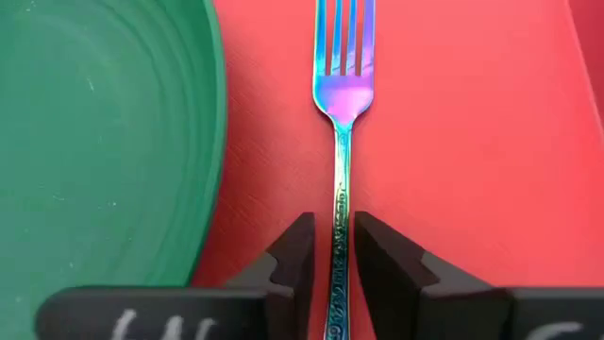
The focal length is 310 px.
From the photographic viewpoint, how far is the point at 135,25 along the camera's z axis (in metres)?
0.135

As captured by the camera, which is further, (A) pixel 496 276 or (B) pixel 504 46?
(B) pixel 504 46

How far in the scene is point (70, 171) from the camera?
0.410 ft

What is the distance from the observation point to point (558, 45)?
11.8cm

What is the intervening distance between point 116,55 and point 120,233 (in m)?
0.080

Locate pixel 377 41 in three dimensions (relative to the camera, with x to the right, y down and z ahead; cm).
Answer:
(3.1, -5.5, 12.7)

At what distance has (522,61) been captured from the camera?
0.388ft

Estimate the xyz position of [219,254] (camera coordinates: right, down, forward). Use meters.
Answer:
(-0.031, 0.031, 0.112)

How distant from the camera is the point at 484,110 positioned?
4.53 inches

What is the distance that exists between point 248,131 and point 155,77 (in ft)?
0.156

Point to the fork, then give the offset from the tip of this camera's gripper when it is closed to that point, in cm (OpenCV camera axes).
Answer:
[342, 104], offset (0.4, -4.4, 0.9)

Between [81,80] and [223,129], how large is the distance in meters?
0.101

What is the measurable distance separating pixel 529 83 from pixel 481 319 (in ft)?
0.368

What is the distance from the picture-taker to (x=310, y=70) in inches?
5.00

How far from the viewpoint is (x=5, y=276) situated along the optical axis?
4.58 inches

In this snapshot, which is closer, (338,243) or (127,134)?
(338,243)

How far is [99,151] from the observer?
0.126 meters
